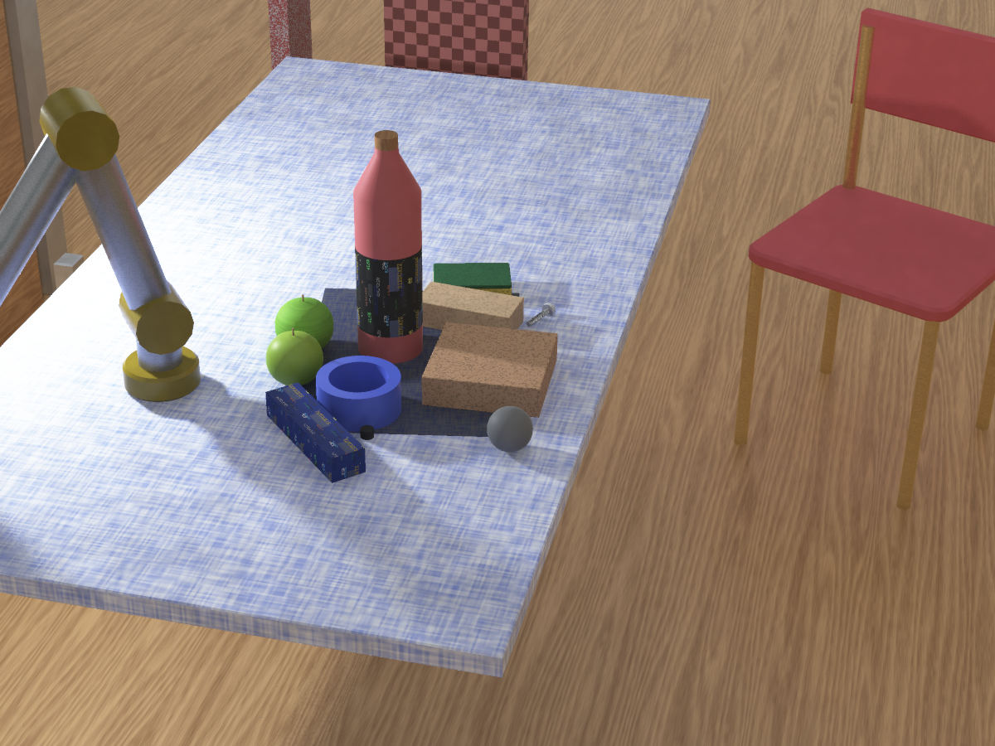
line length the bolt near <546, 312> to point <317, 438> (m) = 0.5
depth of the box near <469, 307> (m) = 2.4
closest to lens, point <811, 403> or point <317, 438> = point <317, 438>
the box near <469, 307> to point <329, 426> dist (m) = 0.3
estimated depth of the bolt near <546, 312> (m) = 2.5
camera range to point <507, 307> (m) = 2.4
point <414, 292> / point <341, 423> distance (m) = 0.2
